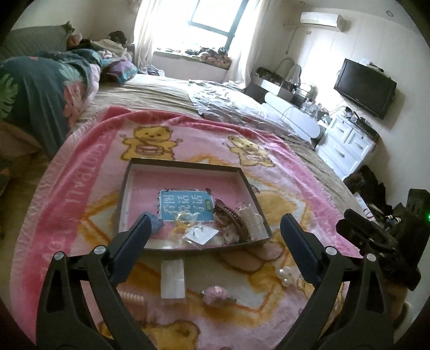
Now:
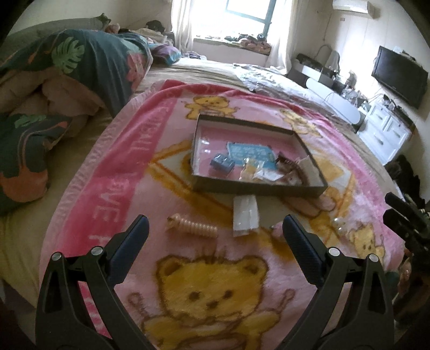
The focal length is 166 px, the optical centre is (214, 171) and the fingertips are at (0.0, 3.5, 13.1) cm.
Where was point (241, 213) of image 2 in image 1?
[167, 282]
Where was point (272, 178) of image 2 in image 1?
[203, 240]
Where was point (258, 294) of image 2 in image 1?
out of view
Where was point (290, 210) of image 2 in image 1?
[226, 269]
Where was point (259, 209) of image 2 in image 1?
[187, 276]
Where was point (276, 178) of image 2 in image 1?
[209, 238]
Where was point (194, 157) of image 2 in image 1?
[122, 214]
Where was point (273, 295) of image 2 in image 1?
out of view
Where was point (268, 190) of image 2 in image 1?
[198, 253]
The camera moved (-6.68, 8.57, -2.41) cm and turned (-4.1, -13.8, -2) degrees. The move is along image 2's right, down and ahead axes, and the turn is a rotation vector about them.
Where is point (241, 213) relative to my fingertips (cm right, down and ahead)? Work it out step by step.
In image 1: (167, 282)
Lens distortion: too large to triangulate
Estimated depth: about 25.5 cm
Right of the camera: about 4.2 cm
Down from the camera: about 6.7 cm
From the fingertips = (right, down, depth) - fingertips = (4.2, 6.7, 25.5) - (0.0, 3.5, 13.1) = (4.2, 3.2, 12.4) cm
Between the fingers? no
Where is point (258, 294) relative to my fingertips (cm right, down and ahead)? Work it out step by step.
In image 1: out of view, so can't triangulate
Estimated depth: about 17.1 cm
Right of the camera: about 5.9 cm
Down from the camera: about 16.5 cm
From the fingertips = (right, down, depth) - fingertips = (5.9, 16.5, 17.1) - (0.0, 3.5, 13.1) = (5.9, 13.0, 4.0) cm
Between the fingers? no
